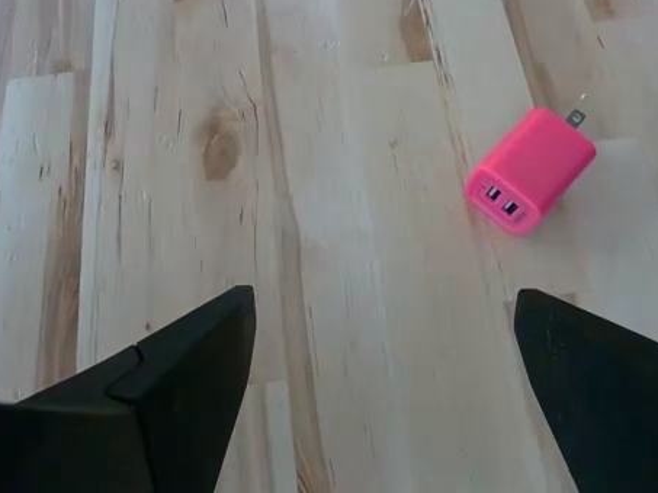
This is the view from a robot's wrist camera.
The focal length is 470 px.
A gripper closing on the pink plug charger at (541, 156) needs an opening of about 3.1 cm.
The pink plug charger at (541, 156) is at a depth of 18.6 cm.
The longest visible dimension of the pink plug charger at (541, 156) is 5.8 cm.
